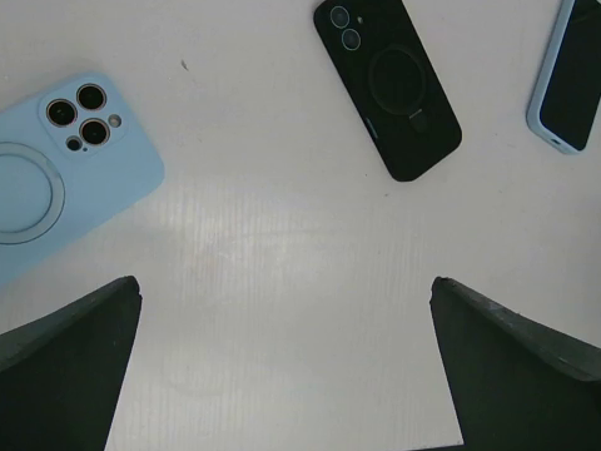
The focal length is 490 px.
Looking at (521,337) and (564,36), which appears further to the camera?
(564,36)

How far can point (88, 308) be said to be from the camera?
11.3cm

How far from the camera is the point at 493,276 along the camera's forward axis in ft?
1.43

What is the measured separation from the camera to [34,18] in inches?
10.94

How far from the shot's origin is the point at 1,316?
27.3 cm

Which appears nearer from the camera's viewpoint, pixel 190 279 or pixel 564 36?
pixel 190 279

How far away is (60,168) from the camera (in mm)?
275

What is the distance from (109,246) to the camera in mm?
297

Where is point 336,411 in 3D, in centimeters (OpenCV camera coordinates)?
(2.7, 14.0, 36.8)

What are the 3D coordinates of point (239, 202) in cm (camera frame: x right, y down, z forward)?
(-4.1, -1.6, 33.2)

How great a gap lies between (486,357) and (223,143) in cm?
25.2

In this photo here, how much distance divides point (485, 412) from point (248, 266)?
240 millimetres

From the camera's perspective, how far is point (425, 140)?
15.28 inches

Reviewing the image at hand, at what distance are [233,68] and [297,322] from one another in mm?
181

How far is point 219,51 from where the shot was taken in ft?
1.06

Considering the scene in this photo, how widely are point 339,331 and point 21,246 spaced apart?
220mm

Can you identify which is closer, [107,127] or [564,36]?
[107,127]
